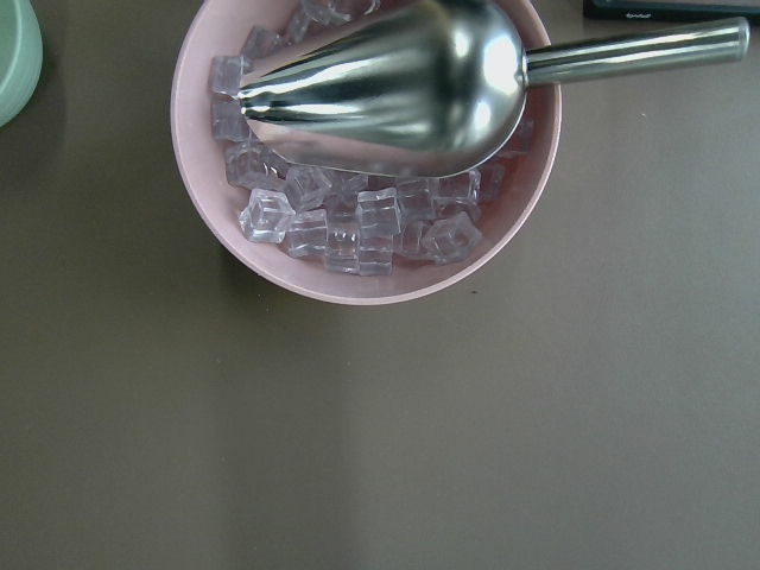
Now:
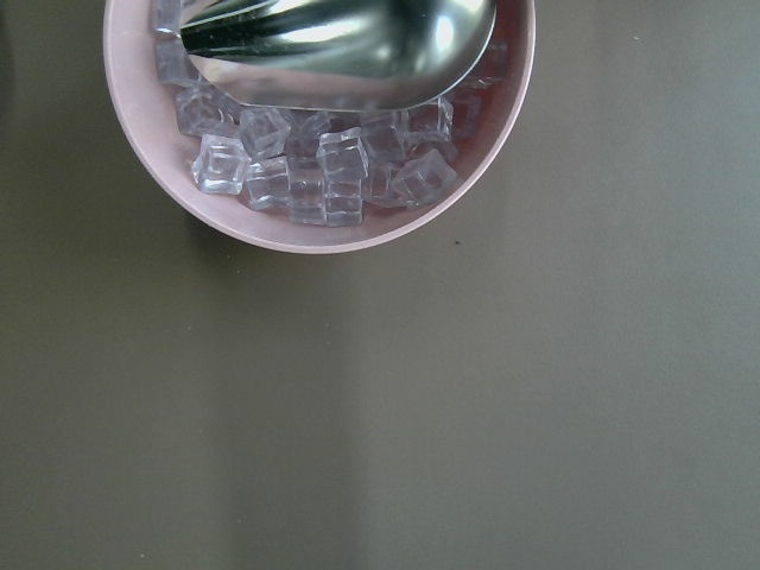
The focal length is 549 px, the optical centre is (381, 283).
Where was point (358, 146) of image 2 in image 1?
[393, 206]
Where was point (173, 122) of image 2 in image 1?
[223, 173]
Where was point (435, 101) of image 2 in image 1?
[467, 171]
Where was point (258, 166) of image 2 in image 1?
[298, 218]
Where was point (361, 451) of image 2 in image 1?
[375, 485]
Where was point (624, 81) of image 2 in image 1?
[631, 153]
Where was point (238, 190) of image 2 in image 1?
[279, 239]
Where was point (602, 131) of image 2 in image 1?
[611, 197]
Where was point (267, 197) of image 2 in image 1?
[305, 245]
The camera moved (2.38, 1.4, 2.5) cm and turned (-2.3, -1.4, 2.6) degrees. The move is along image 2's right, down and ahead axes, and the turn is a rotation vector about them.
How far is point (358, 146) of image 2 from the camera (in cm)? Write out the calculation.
In image 1: (393, 206)
Lens distortion: small
With the camera's turn undone = (393, 206) rotated by (2.3, 1.4, -2.6) degrees = (403, 183)
Shift in x = 403 − 358 = 45 px
Pixels from centre = 403 − 381 = 22 px
Depth = (focal length × move right − pixels from centre × move ahead) / shift = (549 × 2.38 − 22 × 2.5) / 45 = (1306.62 − 55) / 45 = 1251.62 / 45 = 27.8 cm
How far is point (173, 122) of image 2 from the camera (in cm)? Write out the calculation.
In image 1: (223, 173)
Lens distortion: small
With the camera's turn undone = (223, 173) rotated by (2.3, 1.4, -2.6) degrees = (231, 158)
Shift in x = 231 − 173 = 58 px
Pixels from centre = 231 − 381 = -150 px
Depth = (focal length × move right − pixels from centre × move ahead) / shift = (549 × 2.38 − (-150) × 2.5) / 58 = (1306.62 − (-375)) / 58 = 1681.62 / 58 = 29.0 cm
